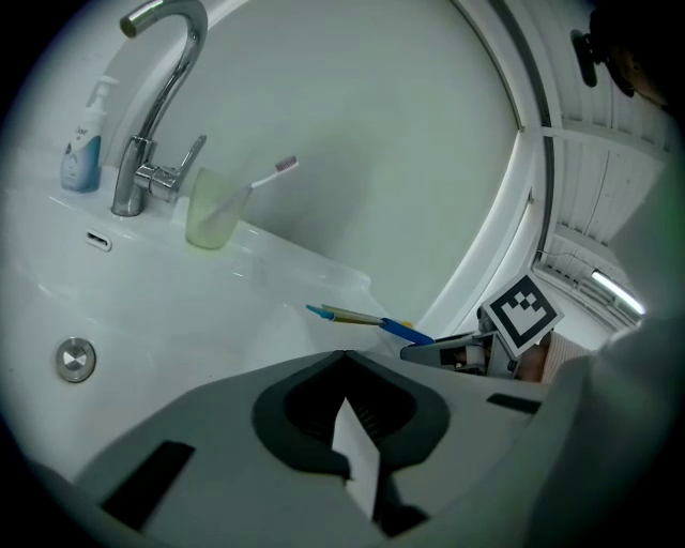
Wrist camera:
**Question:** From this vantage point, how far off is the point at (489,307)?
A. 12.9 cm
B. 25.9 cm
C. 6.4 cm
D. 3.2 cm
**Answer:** A

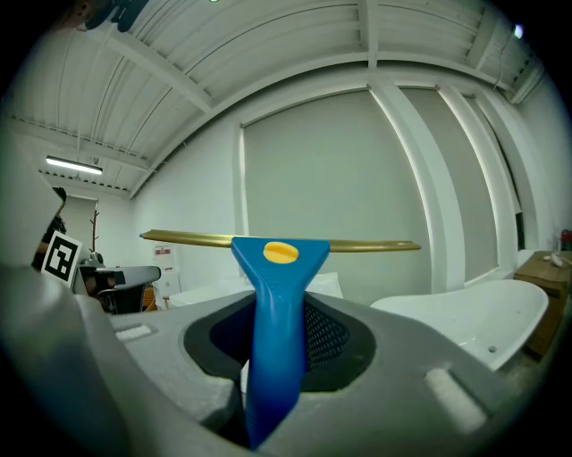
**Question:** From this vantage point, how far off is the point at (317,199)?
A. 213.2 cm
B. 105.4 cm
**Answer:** B

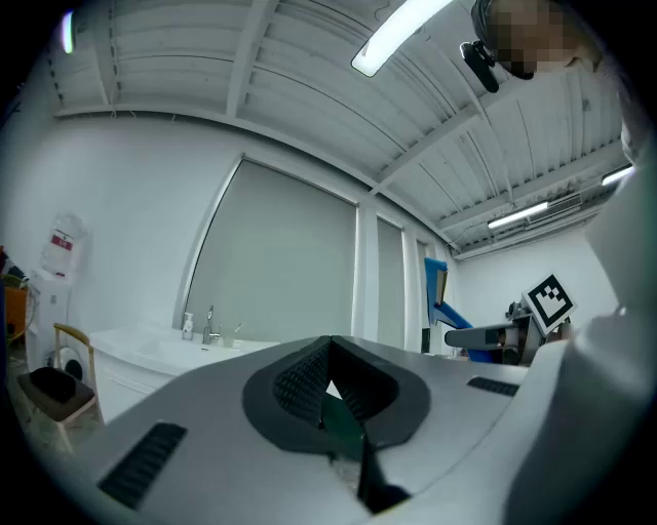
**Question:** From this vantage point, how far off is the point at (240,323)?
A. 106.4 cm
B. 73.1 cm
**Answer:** A

